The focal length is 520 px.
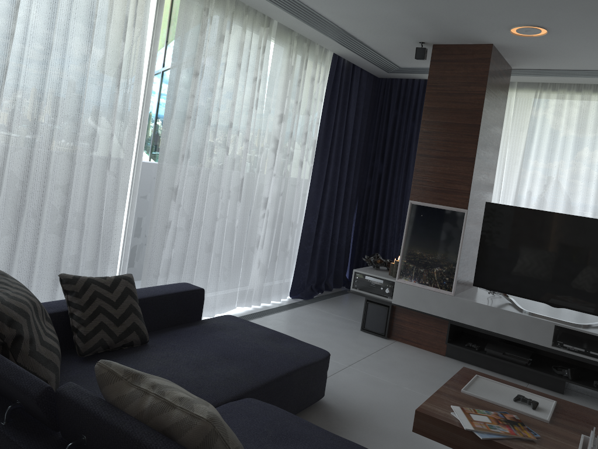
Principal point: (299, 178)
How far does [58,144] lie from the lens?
306 cm

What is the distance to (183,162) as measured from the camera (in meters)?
3.81

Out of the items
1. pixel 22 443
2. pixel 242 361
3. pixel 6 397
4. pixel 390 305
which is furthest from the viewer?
pixel 390 305

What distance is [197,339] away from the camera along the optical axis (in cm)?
284

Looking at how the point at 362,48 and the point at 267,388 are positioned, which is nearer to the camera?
the point at 267,388

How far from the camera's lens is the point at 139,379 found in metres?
1.46

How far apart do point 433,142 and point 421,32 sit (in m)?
0.91

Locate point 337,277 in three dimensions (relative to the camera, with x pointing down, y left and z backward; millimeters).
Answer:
(1162, -456, -6061)

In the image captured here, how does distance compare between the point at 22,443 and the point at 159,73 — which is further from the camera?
the point at 159,73

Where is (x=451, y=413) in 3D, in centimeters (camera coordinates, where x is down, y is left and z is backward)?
(106, -69, -233)

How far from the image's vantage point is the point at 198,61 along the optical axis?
371cm

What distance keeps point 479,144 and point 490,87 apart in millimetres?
477

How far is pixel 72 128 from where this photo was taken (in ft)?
10.0

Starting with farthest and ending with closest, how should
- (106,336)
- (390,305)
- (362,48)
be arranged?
(362,48) > (390,305) > (106,336)

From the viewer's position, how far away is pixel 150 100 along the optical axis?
375 centimetres

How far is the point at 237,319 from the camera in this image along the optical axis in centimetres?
339

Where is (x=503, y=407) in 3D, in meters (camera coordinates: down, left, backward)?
(1.10, -0.99, -2.49)

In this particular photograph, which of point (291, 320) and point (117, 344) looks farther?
point (291, 320)

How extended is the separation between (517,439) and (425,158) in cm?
256

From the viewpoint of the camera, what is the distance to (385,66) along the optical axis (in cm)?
551

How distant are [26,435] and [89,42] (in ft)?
7.31

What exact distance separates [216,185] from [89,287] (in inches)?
67.7

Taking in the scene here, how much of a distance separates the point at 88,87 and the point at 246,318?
2.32m
